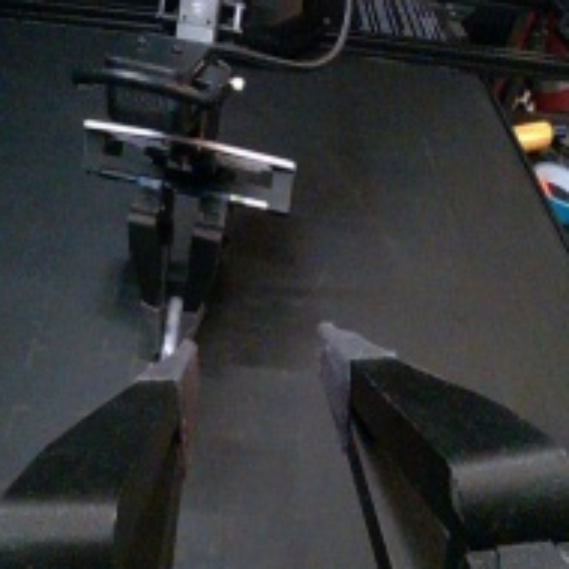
deeper object, the spot at pixel (x=112, y=271) vs the spot at pixel (x=1, y=405): the spot at pixel (x=112, y=271)
deeper object, the spot at pixel (x=381, y=247) vs the spot at pixel (x=534, y=516): the spot at pixel (x=381, y=247)
deeper object, the spot at pixel (x=534, y=217) vs the spot at pixel (x=25, y=414): the spot at pixel (x=534, y=217)
depth of the spot at pixel (x=498, y=220): 46.3 centimeters
